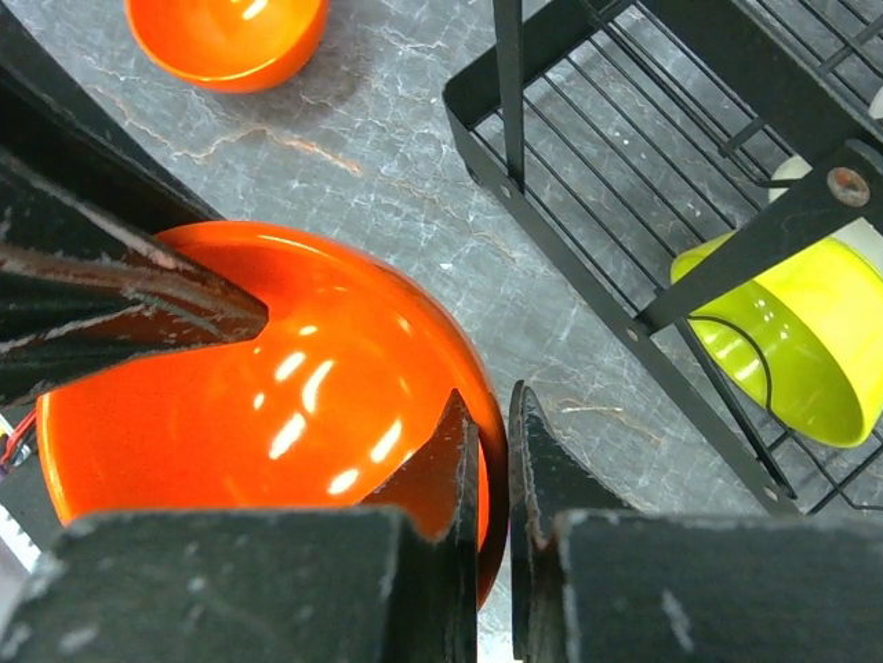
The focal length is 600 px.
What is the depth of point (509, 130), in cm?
24.0
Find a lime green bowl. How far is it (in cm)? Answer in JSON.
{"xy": [817, 314], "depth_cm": 22.4}
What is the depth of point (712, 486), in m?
0.327
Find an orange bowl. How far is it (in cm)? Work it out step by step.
Location: (232, 44)
Opposite edges: (141, 46), (316, 46)
Apparent size = 316 − 141 = 175 px
Actual size ≈ 9.7 cm
Distance from the camera = focal length × actual size ÷ apparent size = 600 × 9.7 ÷ 175 = 33.3 cm
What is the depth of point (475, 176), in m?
0.356
